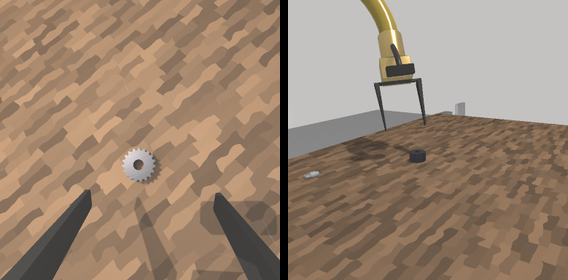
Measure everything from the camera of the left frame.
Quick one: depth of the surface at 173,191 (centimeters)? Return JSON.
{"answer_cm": 19.6}

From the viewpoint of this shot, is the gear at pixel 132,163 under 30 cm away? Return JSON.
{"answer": true}

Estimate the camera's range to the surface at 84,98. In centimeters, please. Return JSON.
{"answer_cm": 24.5}

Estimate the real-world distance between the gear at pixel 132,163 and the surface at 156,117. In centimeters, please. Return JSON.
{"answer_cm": 7.8}

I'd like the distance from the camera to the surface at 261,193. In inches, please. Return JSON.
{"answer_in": 7.0}

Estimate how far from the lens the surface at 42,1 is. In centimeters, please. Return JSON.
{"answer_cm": 30.2}

